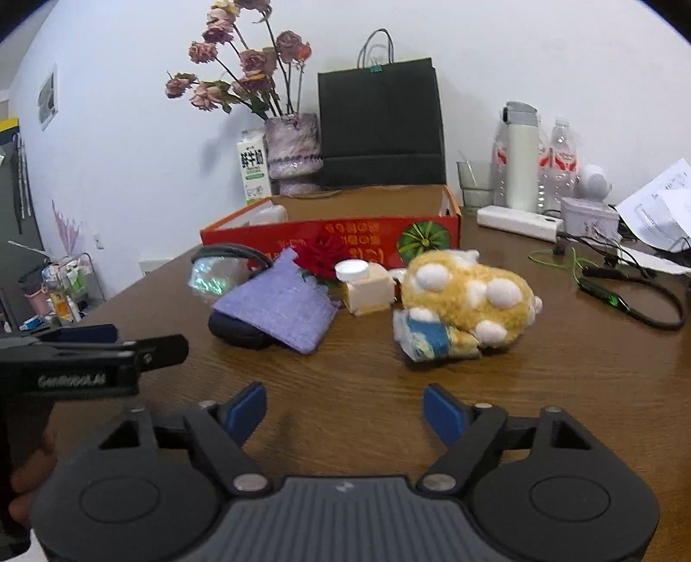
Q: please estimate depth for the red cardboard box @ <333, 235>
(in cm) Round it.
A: 35 cm
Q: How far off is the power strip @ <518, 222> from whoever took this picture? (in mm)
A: 457 mm
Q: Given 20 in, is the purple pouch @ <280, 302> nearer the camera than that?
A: Yes
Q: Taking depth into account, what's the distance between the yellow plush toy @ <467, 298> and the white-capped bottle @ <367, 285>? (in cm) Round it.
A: 10 cm
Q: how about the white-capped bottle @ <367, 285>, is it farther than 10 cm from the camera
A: Yes
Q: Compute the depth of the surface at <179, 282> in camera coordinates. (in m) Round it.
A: 0.44 m
